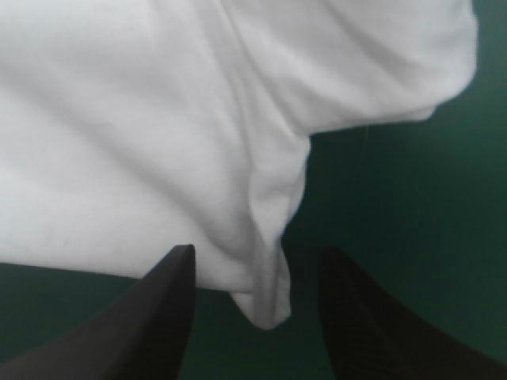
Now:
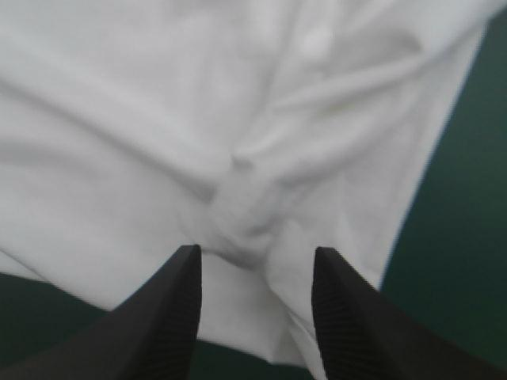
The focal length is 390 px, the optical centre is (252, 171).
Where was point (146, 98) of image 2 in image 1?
out of view
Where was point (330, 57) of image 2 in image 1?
out of view
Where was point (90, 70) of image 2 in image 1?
out of view
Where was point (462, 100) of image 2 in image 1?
out of view
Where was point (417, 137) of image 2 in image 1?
out of view
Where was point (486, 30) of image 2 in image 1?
out of view
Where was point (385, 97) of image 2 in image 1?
out of view
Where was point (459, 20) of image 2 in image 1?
out of view
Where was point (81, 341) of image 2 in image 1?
on the gripper
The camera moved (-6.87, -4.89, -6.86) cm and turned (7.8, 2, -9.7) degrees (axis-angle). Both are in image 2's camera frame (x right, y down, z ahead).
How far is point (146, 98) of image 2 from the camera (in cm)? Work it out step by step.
Same point in image 1: out of view, so can't triangulate
Depth by eye ≈ 18.6 cm
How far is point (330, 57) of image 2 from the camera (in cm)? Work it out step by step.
Same point in image 1: out of view, so can't triangulate
Depth by eye ≈ 16.4 cm
